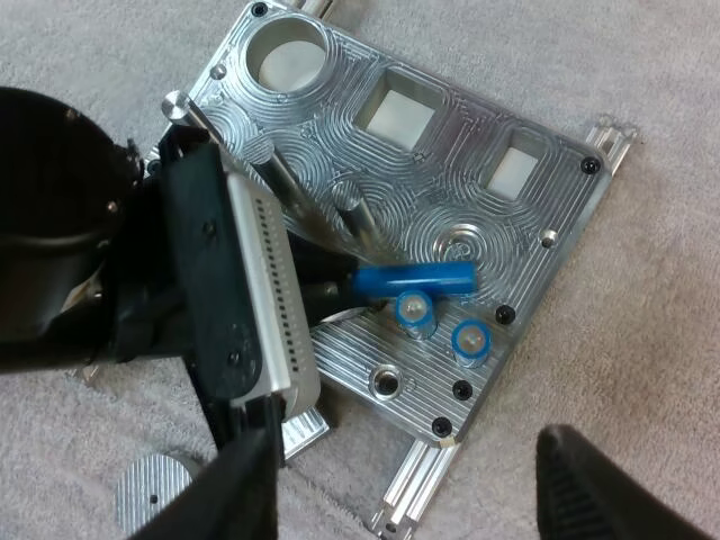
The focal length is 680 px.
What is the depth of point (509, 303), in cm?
36.5
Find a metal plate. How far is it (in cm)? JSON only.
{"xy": [433, 205], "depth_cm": 38.3}
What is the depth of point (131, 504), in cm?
39.9
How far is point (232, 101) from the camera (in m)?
0.42
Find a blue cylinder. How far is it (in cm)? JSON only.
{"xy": [433, 278], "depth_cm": 35.2}
